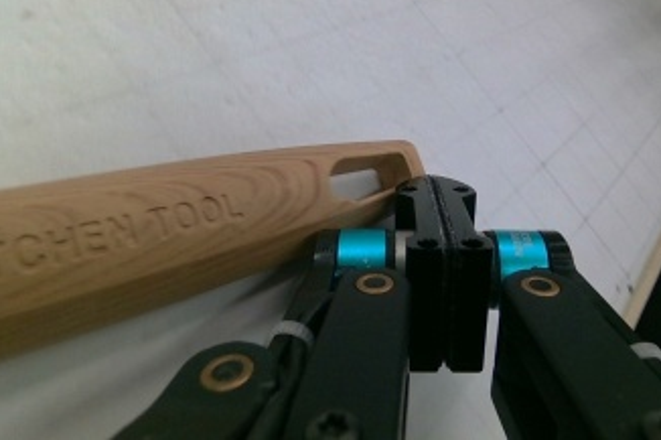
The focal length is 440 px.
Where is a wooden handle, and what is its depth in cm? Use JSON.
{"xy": [90, 248], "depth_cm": 6.9}
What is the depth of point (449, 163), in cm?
13.1
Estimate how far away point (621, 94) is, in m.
0.205
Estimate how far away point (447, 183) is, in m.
0.097
